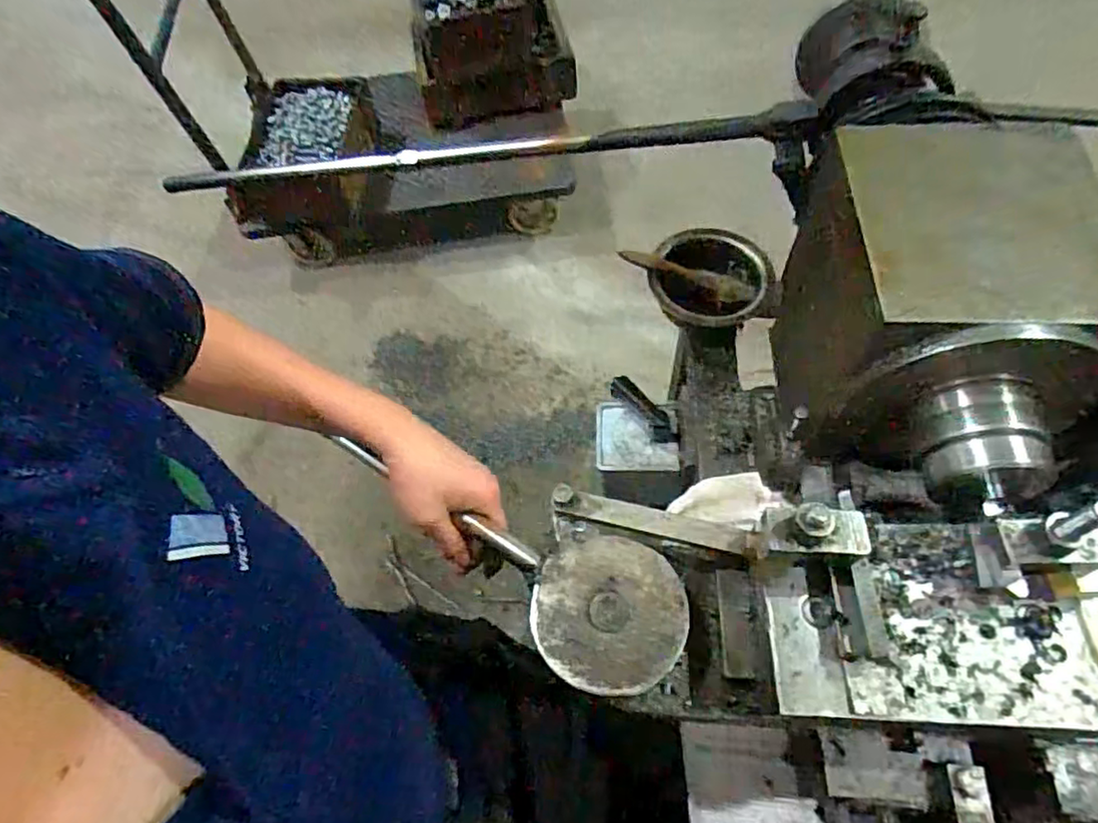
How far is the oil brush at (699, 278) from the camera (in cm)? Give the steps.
Opposite edges: (619, 256), (756, 295)
Actual size across the line of sight ≈ 15.8 cm
Size in pixels = √((756 - 619)² + (295 - 256)²) = 142 px
Focal length ≈ 640 px
Distance = focal length × actual size / size in pixels = 640 × 15.8 / 142 = 71.2 cm
